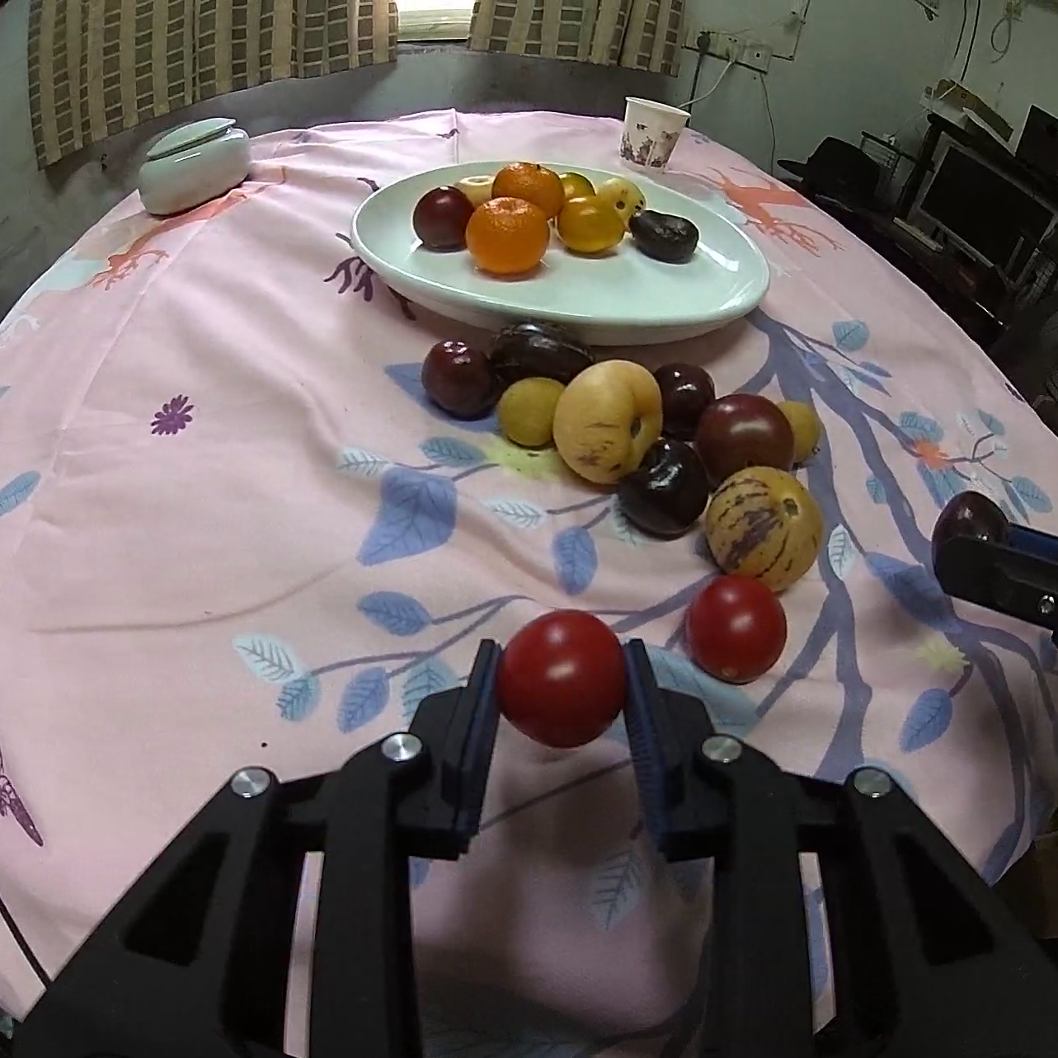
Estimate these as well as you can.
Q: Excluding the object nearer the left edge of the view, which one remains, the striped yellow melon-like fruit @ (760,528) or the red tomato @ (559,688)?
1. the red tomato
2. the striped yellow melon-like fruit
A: 2.
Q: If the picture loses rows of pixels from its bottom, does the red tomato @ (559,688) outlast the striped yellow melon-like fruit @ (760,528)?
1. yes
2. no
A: 2.
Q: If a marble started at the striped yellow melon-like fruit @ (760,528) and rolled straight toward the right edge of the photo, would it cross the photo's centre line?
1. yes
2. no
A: 2.
